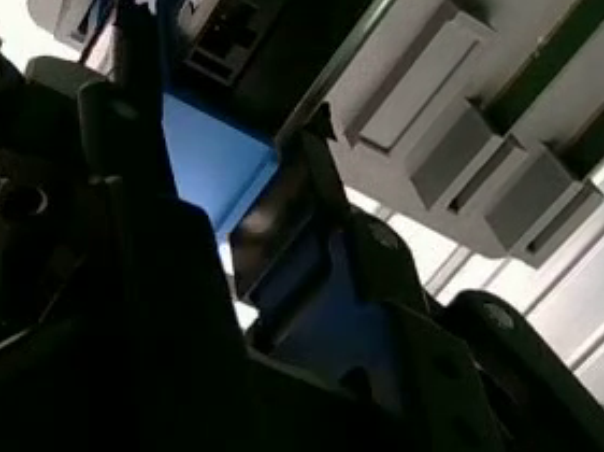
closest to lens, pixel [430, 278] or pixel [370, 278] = pixel [370, 278]
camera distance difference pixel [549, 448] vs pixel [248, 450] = 4.1 cm
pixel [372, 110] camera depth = 29.3 cm
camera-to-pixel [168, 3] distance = 14.1 cm
